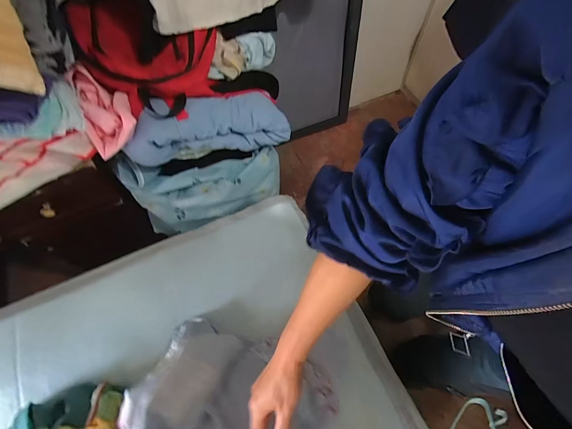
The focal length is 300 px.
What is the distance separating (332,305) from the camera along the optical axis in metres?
0.35

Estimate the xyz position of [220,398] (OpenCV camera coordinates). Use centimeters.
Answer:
(-10.6, 29.7, 48.1)

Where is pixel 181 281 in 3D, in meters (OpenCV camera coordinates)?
(-0.247, 0.158, 0.705)

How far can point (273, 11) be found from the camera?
2.629 feet

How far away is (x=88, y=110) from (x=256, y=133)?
0.36m

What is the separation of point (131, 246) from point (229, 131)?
0.58m

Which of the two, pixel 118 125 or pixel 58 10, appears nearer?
pixel 118 125

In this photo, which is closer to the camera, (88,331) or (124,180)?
(88,331)

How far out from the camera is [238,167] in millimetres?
793

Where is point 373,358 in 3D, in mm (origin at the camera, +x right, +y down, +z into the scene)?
(195, 321, 664)

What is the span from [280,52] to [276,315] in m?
0.97

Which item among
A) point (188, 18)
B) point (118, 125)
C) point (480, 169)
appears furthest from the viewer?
point (188, 18)

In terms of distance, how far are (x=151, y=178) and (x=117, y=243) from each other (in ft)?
1.16

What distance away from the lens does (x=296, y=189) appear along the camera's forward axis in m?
1.40

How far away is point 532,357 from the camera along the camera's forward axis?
0.25 metres

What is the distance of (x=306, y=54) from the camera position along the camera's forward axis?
1177mm

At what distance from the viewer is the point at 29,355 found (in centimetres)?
63.0

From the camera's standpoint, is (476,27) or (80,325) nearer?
(80,325)

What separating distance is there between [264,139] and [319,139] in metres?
0.80

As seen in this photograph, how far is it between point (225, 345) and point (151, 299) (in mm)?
257

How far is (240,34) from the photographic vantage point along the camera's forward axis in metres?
0.74

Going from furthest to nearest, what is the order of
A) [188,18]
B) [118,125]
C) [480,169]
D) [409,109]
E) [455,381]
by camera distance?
1. [409,109]
2. [455,381]
3. [188,18]
4. [118,125]
5. [480,169]

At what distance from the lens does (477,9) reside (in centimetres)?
108.7
